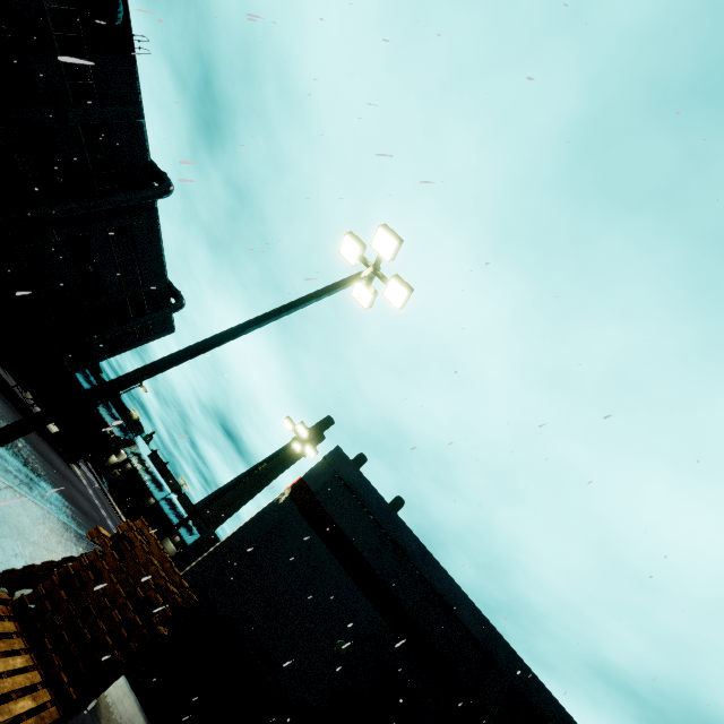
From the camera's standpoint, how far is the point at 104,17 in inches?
788

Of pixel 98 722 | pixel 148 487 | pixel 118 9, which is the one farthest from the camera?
pixel 148 487

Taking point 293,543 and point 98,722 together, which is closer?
point 98,722

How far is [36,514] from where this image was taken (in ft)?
44.5

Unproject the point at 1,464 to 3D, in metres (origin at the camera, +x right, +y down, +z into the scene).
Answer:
(-14.46, 4.11, 14.53)

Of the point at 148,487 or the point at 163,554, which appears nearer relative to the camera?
the point at 163,554

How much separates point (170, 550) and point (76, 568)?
79212mm

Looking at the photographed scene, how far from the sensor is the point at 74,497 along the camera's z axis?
26.6 m

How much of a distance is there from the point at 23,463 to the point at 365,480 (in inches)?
676

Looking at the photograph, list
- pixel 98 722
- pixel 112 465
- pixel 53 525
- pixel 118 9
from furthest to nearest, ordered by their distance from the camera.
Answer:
pixel 112 465 → pixel 118 9 → pixel 53 525 → pixel 98 722

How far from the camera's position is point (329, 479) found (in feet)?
56.9

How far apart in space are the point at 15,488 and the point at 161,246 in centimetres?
2693

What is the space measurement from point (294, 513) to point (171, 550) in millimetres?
71335

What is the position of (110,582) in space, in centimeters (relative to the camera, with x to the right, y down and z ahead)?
(-461, 403, 663)

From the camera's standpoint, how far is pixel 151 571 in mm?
6891

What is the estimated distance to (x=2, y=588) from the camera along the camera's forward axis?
774 cm

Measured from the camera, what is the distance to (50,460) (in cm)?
2655

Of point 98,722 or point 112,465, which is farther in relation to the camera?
point 112,465

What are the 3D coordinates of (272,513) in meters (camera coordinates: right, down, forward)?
(-3.90, 6.55, 15.70)

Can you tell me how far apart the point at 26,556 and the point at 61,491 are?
1675 cm

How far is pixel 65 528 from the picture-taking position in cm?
1636

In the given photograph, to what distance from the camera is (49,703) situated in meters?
5.55

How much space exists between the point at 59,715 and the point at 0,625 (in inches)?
64.8
